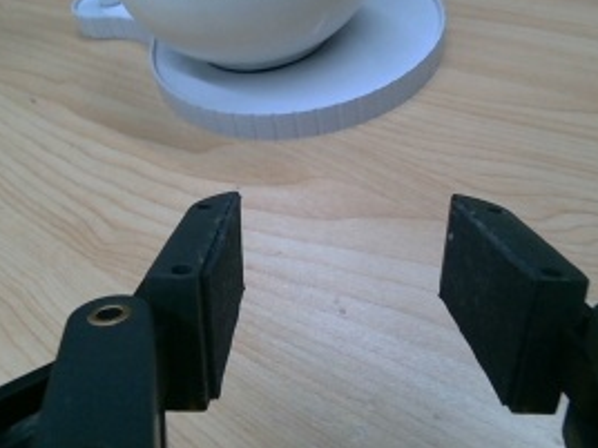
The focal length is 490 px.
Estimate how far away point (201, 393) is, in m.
0.078
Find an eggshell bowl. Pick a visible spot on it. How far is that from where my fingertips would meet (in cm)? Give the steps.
Where the fingertips would meet: pixel (343, 244), depth ≈ 11.2 cm
Eggshell bowl: pixel (248, 25), depth ≈ 20.6 cm
Forward = object depth - fingertip depth = 20.6 - 11.2 = 9.4 cm
Right of the fingertips ≈ -3.3 cm
Down from the fingertips ≈ -8.8 cm
Straight-line distance = sqrt(forward^2 + right^2 + down^2) = sqrt(9.4^2 + (-3.3)^2 + (-8.8)^2) = 13.3 cm
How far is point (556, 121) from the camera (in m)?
0.219
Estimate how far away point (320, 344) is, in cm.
16.5
